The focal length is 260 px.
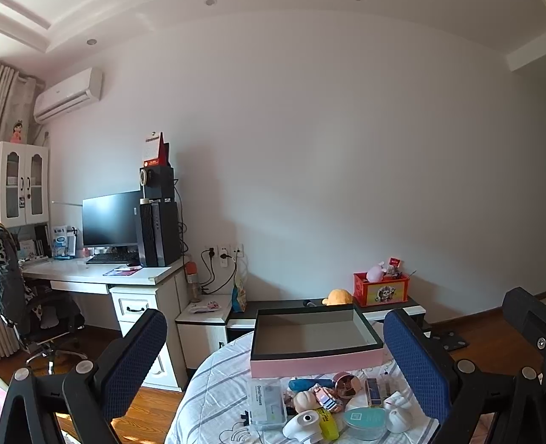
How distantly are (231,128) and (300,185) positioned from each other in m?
0.589

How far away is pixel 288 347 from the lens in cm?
57.6

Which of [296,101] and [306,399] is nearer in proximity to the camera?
[306,399]

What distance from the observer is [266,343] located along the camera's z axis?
23.67 inches

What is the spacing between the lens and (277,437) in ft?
0.975

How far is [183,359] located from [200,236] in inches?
31.13

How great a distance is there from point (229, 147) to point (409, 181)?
4.044 ft

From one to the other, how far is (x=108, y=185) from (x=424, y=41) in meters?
2.796

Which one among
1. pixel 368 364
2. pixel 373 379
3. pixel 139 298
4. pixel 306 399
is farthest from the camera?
pixel 139 298

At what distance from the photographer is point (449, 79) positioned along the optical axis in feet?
5.112

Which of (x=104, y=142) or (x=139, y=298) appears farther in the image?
(x=104, y=142)

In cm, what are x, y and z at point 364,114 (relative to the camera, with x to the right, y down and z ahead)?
(61.7, -73.8, 160.6)

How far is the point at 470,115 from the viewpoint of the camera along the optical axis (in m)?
1.570

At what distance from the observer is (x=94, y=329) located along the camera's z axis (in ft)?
5.886

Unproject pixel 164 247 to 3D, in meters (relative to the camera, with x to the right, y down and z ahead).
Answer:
(-0.605, 0.140, 1.375)

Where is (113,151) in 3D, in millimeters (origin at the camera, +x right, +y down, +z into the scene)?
(-1198, -543, 1664)

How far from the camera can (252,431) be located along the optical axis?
31.1 cm

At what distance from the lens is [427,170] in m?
1.610

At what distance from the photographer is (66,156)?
168.1 cm

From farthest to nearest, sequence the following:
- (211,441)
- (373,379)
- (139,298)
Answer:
(139,298), (373,379), (211,441)

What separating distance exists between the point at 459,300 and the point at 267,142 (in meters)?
1.904

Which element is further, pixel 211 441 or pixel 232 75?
pixel 232 75

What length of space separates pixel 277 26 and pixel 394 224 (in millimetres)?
1686
